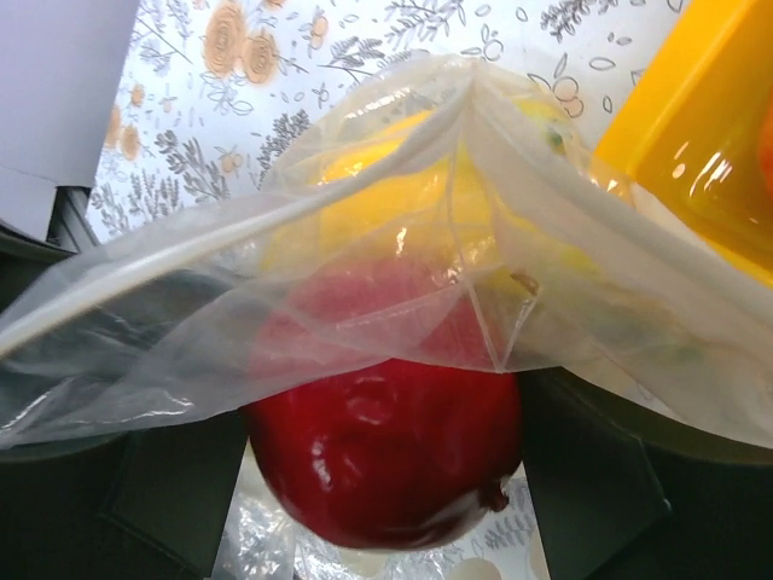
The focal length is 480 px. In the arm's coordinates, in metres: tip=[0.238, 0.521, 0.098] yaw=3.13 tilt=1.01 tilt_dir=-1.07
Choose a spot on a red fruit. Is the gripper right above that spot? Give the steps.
Red fruit: pixel (388, 456)
Going straight down, the gripper lands at: (488, 334)
Gap right in the picture ≈ 0.034 m (measured parallel to the ground, though from here the point appears left of the landing spot)
Gap up in the picture ≈ -0.012 m
Picture right, in the arm's axes = (cos(yaw), sin(yaw)) = (cos(3.13), sin(3.13)) = (-1.000, 0.012)
Picture up, in the arm's axes = (-sin(yaw), cos(yaw)) = (-0.012, -1.000)
Move = gap right × picture right + gap up × picture up = 0.034 × (-1.000, 0.012) + (-0.012) × (-0.012, -1.000) = (-0.034, 0.012) m
Target = tip + move = (0.238, 0.521) + (-0.034, 0.012) = (0.204, 0.533) m
Length of the move = √((-0.034)² + 0.012²) = 0.036 m
Lined up (within 0.02 m)? 0.036 ≥ 0.02, so no
